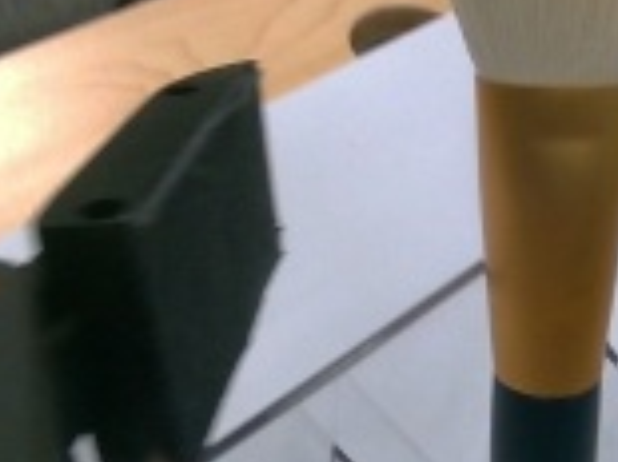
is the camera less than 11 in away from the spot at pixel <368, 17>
no
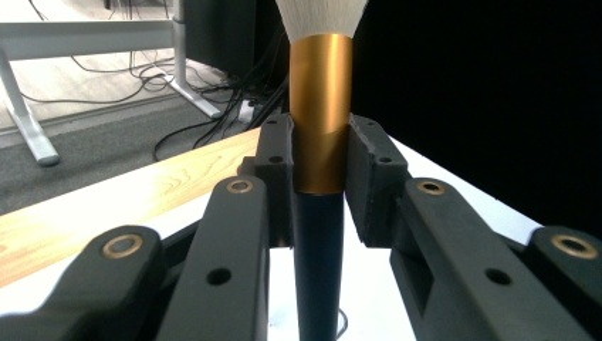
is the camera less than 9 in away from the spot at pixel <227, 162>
no
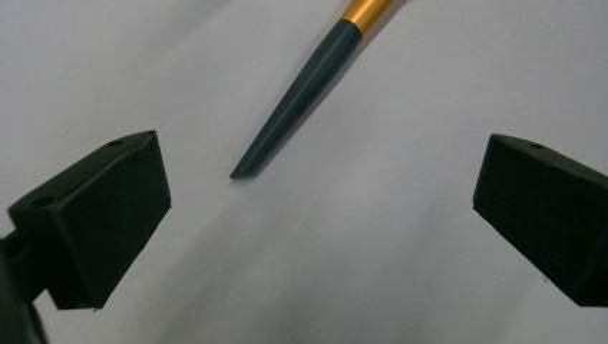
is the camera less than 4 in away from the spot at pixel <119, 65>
no
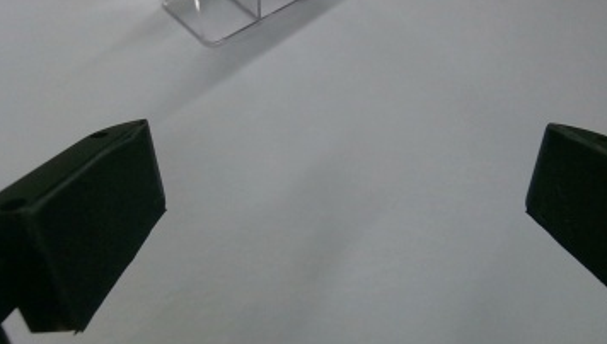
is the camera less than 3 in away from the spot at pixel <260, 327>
no
